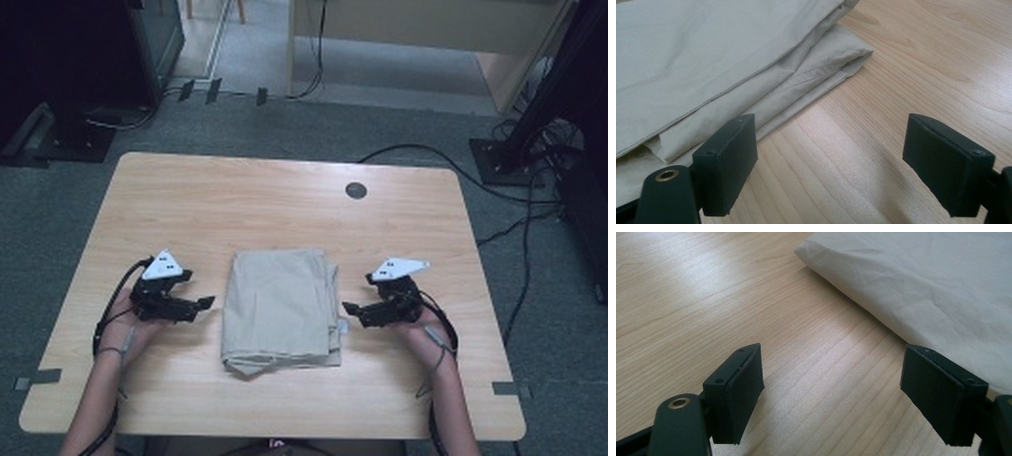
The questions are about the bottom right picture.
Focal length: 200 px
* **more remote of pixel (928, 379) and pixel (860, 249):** Pixel (860, 249)
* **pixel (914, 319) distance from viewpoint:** 0.112 m
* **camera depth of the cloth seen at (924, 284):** 0.113 m
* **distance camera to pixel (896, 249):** 0.132 m
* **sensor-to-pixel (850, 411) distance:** 0.106 m
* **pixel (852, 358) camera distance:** 0.123 m
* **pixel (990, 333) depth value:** 0.109 m
